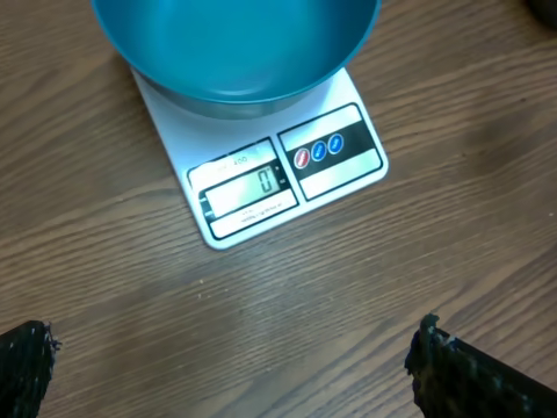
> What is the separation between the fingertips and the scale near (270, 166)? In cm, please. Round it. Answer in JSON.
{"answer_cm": 20}
